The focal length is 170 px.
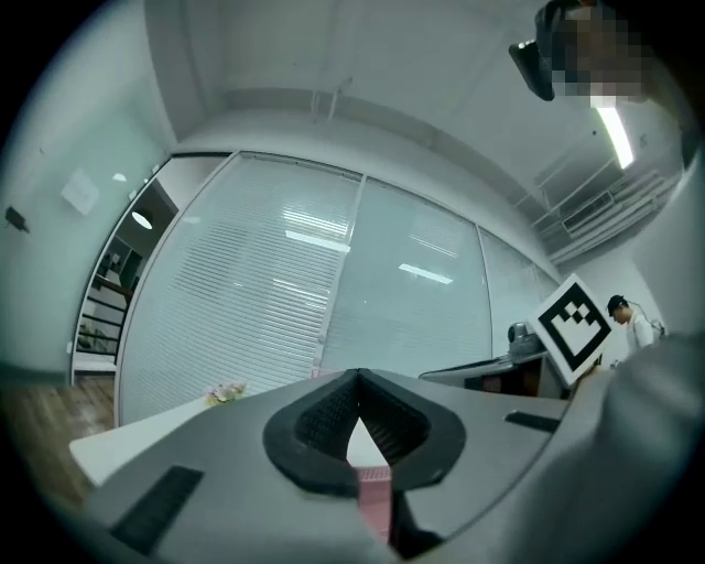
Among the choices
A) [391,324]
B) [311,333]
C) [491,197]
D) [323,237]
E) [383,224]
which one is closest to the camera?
[311,333]

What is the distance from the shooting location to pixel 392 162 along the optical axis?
1.233 m

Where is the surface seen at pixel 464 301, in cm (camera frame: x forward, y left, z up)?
(90.8, -67.2, -11.5)

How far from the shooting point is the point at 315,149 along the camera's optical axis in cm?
109.6

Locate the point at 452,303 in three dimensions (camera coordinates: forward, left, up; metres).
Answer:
(0.884, -0.569, -0.122)

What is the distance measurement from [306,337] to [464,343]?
84.5 cm

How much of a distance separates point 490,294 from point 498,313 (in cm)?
14.4

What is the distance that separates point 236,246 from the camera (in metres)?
0.743

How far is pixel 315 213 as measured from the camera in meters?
0.916

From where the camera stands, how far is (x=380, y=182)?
43.24 inches

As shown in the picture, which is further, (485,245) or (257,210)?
(485,245)

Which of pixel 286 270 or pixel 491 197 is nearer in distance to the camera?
pixel 286 270

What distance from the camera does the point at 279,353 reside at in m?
0.631

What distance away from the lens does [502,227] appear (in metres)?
1.326

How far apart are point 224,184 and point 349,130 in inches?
50.07

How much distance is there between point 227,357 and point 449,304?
114.6cm

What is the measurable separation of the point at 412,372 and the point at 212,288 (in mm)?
1032

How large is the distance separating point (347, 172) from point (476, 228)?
113.0 cm

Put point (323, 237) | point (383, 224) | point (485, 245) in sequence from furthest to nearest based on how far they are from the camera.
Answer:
1. point (485, 245)
2. point (383, 224)
3. point (323, 237)

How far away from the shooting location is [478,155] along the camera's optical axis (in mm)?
1356

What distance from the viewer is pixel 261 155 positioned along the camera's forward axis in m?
0.985

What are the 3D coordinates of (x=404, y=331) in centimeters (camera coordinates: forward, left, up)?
(77.7, -24.6, -23.7)

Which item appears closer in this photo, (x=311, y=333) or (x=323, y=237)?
(x=311, y=333)
